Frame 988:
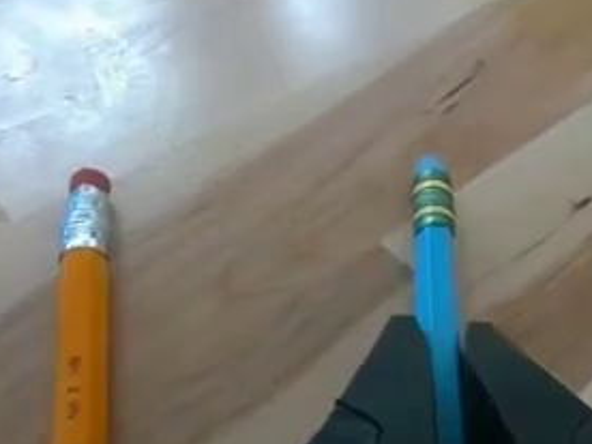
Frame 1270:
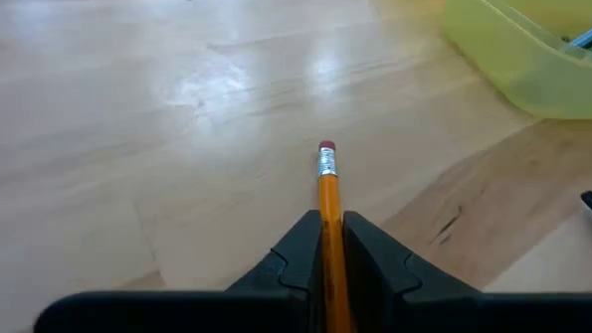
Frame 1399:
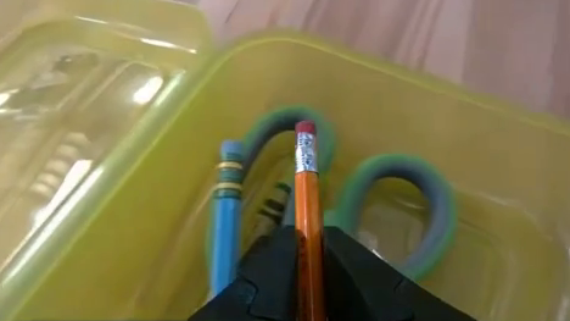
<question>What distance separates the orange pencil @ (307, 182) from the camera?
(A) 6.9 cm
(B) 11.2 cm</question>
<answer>(B) 11.2 cm</answer>
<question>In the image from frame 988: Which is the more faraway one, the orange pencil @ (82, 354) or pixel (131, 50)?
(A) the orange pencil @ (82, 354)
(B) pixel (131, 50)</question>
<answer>(B) pixel (131, 50)</answer>
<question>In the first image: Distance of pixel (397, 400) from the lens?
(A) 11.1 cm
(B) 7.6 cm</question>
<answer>(B) 7.6 cm</answer>
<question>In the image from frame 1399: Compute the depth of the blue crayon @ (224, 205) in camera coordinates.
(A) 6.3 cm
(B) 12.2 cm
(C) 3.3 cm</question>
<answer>(B) 12.2 cm</answer>
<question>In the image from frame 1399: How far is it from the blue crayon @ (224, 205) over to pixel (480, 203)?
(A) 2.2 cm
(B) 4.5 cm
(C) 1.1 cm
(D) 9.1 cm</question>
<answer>(D) 9.1 cm</answer>
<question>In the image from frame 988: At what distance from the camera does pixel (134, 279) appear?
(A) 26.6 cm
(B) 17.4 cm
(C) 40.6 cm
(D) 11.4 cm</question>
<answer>(D) 11.4 cm</answer>
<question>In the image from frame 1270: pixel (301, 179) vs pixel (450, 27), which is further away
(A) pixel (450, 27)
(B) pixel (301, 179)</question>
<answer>(A) pixel (450, 27)</answer>
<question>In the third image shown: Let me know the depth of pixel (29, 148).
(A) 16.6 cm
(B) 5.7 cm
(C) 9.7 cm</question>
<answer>(A) 16.6 cm</answer>
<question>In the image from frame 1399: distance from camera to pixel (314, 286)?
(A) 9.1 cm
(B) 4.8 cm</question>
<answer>(A) 9.1 cm</answer>
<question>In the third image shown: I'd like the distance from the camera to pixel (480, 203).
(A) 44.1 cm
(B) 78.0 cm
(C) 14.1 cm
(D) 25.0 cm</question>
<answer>(C) 14.1 cm</answer>
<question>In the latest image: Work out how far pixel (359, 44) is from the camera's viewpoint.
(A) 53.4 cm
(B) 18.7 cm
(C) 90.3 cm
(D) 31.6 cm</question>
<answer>(B) 18.7 cm</answer>
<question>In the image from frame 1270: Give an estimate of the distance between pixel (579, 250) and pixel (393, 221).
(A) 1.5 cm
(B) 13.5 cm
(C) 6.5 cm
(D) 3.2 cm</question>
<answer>(C) 6.5 cm</answer>
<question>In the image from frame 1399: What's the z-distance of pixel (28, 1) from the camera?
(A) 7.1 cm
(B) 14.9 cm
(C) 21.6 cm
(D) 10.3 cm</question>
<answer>(C) 21.6 cm</answer>
